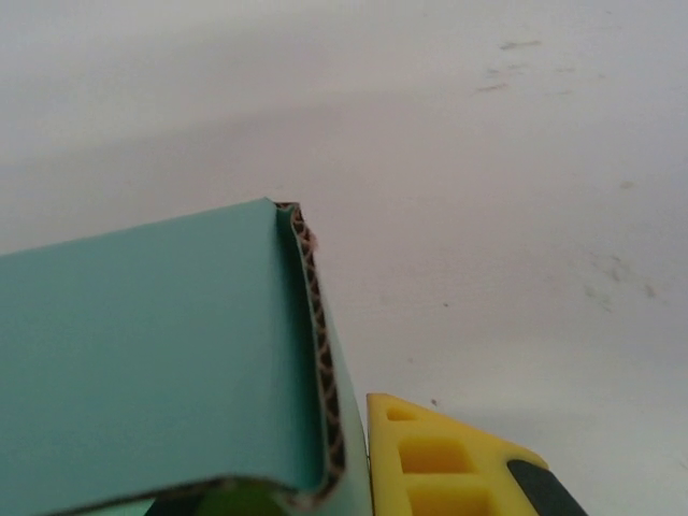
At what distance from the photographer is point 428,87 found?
0.759ft

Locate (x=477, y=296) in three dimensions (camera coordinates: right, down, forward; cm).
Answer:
(6.0, 1.8, 19.2)

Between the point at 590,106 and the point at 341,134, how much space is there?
0.130 metres

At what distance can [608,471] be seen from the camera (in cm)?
16.4

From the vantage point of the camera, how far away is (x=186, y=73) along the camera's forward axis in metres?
0.260

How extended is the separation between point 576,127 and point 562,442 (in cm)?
15.0

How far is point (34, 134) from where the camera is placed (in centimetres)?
26.3

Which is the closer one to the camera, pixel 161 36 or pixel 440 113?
pixel 440 113

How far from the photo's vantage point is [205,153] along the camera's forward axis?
239 millimetres

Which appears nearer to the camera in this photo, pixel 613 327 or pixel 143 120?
pixel 613 327

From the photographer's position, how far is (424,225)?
207 mm

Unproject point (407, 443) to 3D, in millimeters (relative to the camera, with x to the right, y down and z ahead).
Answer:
(11, 32, 71)

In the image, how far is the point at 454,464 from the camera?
2.80 inches

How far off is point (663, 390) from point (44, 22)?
1.394 ft

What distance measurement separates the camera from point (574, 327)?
18.2cm

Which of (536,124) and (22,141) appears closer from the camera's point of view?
(536,124)

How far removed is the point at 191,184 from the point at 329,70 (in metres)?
0.103

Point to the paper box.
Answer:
(141, 356)
